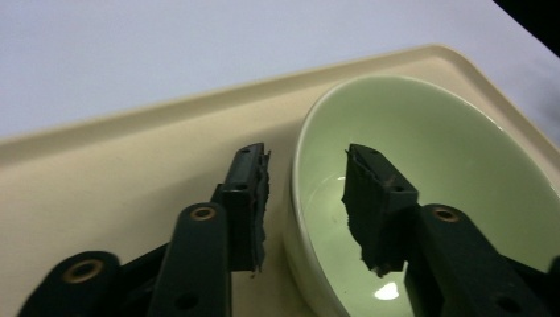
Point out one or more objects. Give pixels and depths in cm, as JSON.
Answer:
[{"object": "cream tray", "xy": [131, 172], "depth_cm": 13.3}, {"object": "pale green bowl", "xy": [421, 132], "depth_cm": 14.2}]

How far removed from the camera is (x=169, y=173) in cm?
13.8

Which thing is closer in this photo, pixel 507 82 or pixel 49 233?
pixel 49 233

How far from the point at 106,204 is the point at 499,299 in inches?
5.33

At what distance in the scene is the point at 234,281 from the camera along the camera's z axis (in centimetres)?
12.7

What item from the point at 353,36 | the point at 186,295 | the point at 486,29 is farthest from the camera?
the point at 486,29

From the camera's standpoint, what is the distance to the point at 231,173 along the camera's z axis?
0.286 ft

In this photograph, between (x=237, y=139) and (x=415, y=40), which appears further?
(x=415, y=40)

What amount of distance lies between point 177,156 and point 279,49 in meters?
0.119

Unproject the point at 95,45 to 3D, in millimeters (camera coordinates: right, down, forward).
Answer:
(-109, -67, 169)

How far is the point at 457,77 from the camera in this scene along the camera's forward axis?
26.5 centimetres

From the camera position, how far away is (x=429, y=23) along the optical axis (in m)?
0.311

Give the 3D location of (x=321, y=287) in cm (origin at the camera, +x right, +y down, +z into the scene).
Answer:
(1.2, 3.5, 7.7)

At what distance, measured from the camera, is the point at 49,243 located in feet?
0.364

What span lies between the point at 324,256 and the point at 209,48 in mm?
152

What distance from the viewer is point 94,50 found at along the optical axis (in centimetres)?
16.6

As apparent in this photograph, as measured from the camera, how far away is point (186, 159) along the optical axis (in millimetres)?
145

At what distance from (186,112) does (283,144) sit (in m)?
0.056
